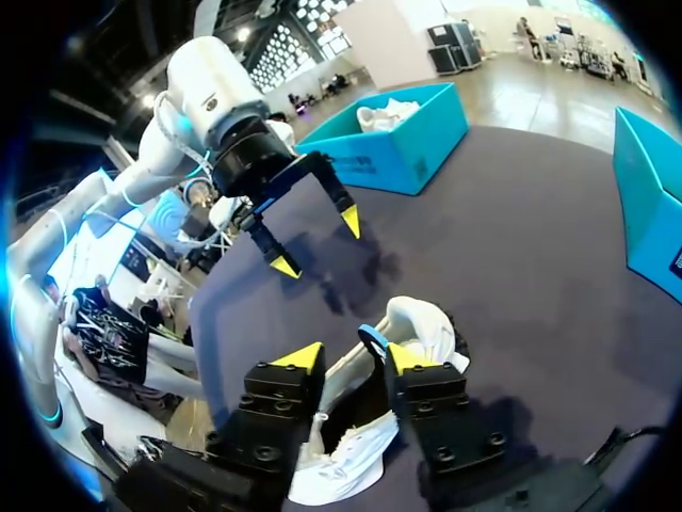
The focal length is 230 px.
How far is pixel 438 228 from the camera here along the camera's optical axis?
34.3 cm

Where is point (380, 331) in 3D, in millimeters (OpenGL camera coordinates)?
(23, -63, -200)

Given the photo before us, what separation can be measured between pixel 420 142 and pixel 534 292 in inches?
12.57

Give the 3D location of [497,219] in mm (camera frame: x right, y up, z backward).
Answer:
(220, 67, -296)

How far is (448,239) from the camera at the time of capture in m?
0.323

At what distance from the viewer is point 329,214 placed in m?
0.517

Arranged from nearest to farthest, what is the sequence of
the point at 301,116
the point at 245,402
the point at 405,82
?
the point at 245,402 < the point at 405,82 < the point at 301,116

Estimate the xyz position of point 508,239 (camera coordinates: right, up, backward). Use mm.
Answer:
(220, 33, -269)

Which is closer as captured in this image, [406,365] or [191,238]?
[406,365]

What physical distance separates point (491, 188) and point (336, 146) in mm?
329

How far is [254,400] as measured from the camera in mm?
67

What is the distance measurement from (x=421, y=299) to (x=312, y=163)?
0.710 ft

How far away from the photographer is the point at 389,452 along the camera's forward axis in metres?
0.187

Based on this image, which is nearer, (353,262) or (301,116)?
(353,262)

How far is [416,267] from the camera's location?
0.323m

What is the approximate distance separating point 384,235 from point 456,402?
0.343 metres

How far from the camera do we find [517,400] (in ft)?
0.518

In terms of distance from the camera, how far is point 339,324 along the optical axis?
33.0 centimetres

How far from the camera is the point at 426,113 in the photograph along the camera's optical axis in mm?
348

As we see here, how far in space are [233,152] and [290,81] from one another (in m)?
7.038

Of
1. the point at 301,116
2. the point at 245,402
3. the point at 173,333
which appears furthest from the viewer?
the point at 301,116

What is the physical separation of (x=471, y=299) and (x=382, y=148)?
28.6 centimetres

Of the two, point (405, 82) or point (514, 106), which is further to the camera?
point (405, 82)
